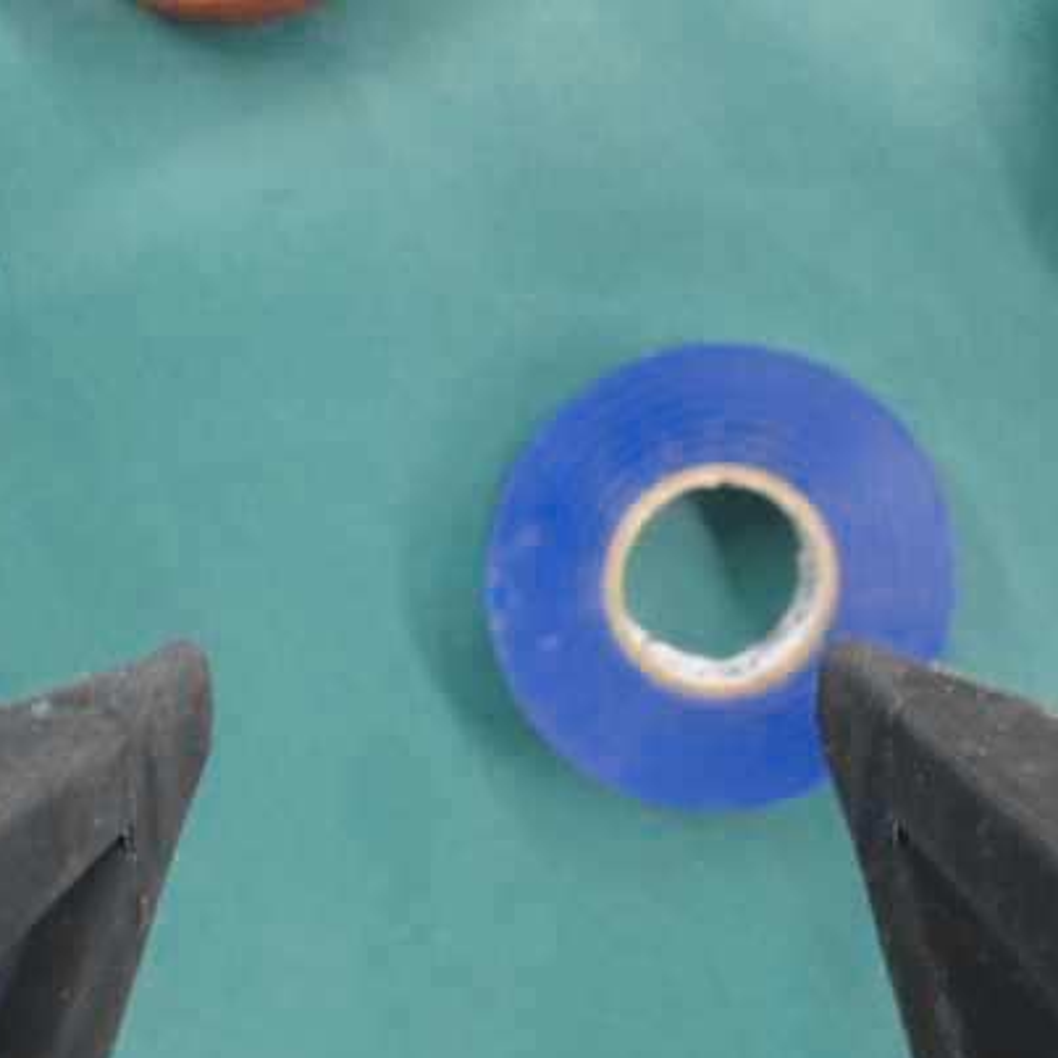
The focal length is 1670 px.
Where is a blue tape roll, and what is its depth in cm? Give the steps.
Location: (691, 733)
Opposite edges: (557, 748), (868, 396)
Size in pixels = sqrt((868 - 557)^2 + (748 - 396)^2) = 470 px
True size: about 7.5 cm
Distance from the camera = focal length * true size / size in pixels = 1670 * 7.5 / 470 = 26.6 cm
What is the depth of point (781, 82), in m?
0.273
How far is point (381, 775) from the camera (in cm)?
29.2
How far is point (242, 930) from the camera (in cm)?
29.6
